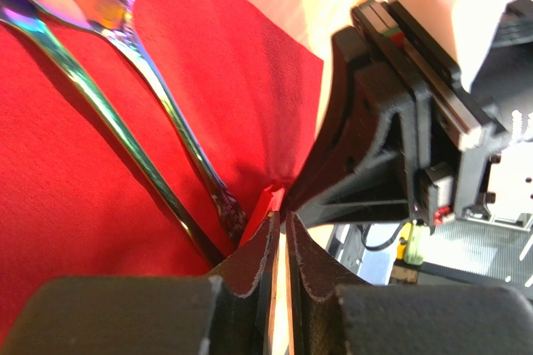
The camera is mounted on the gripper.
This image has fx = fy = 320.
### Suppose a hand presses on the camera-view right side of the shiny spoon at (102,16) and shoves it sideways; will the shiny spoon at (102,16) go toward the gripper or away from the gripper? Answer in JSON.
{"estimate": "away from the gripper"}

### Which side of the photo is the shiny spoon at (102,16) not on, right or left? Answer in JSON.
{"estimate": "right"}

### If you pull the red napkin at (67,217) toward the centre of the photo, on which side of it are you, right or left? Answer in JSON.
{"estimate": "right"}

